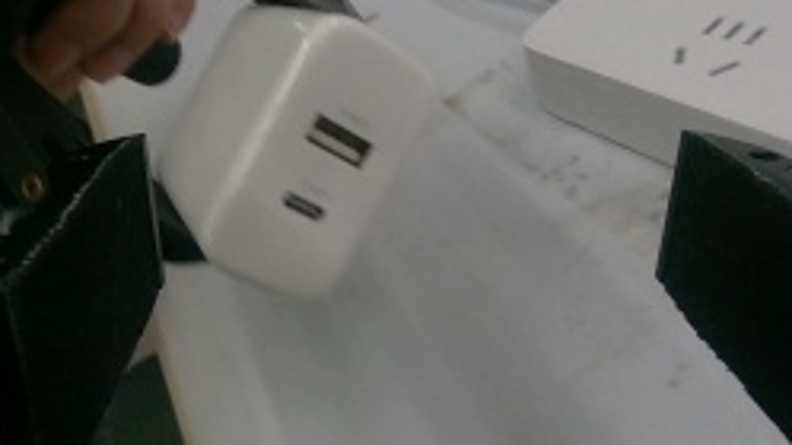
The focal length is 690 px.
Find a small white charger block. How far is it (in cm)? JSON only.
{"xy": [297, 125], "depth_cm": 13.2}
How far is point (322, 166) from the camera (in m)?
0.136
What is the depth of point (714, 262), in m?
0.099
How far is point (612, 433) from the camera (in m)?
0.167
